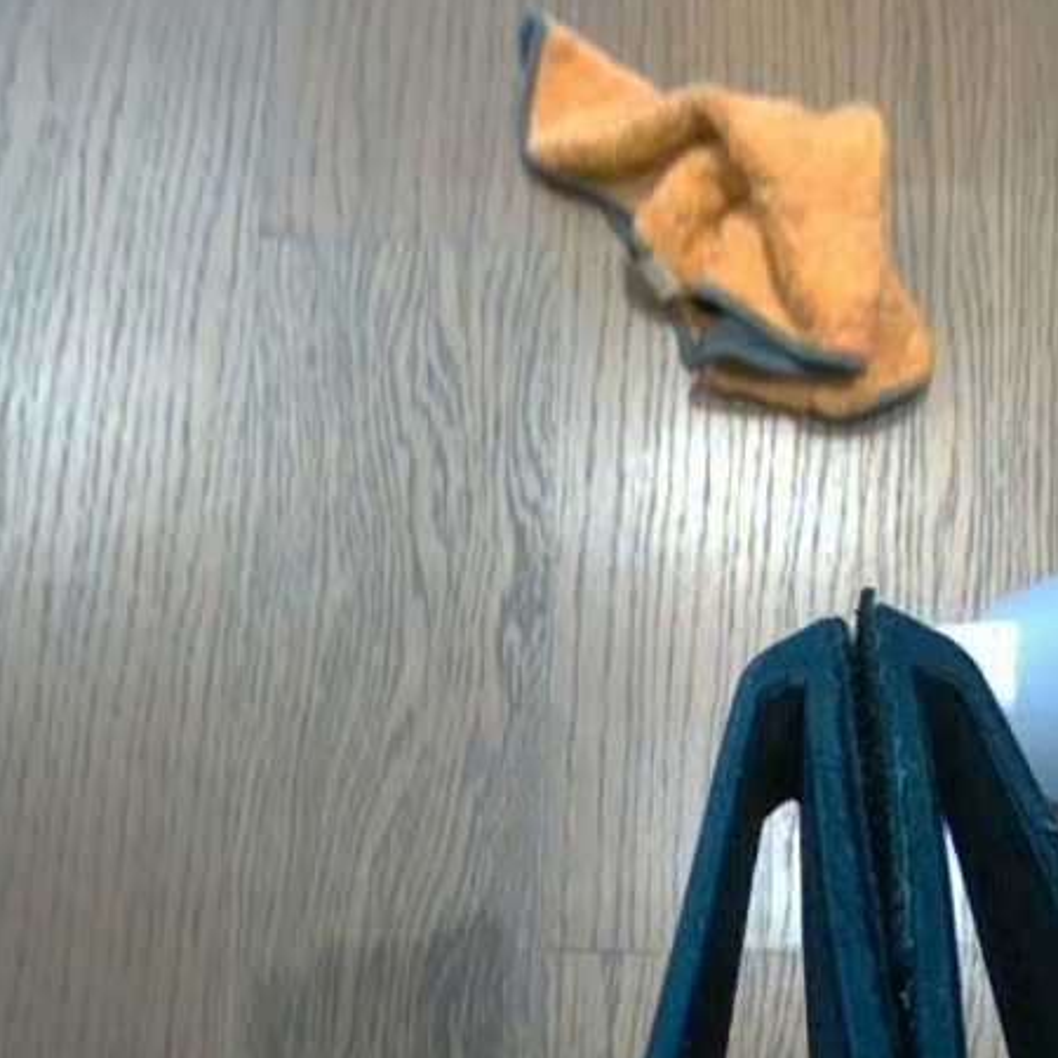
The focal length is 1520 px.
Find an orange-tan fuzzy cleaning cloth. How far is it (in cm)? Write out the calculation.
Position in the image: (734, 177)
Opposite edges: (684, 358), (755, 97)
Size in pixels = √((755 - 684)² + (358 - 97)²) = 270 px
Real size ≈ 10.5 cm
Depth = focal length × real size / size in pixels = 1520 × 10.5 / 270 = 59.1 cm
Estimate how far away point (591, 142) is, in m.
0.62
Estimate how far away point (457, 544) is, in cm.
61.4
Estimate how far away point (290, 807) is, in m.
0.60
